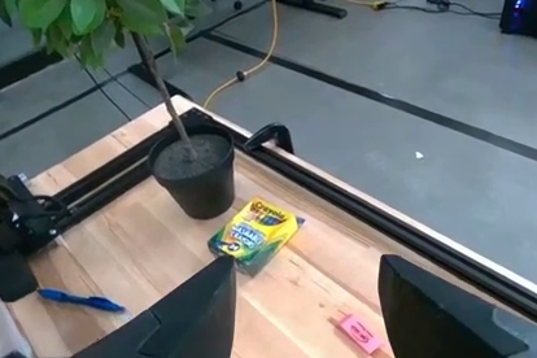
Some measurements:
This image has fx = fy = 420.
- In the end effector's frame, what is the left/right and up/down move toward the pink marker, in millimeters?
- right by 76 mm and down by 240 mm
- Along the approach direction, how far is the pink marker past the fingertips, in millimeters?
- 291 mm
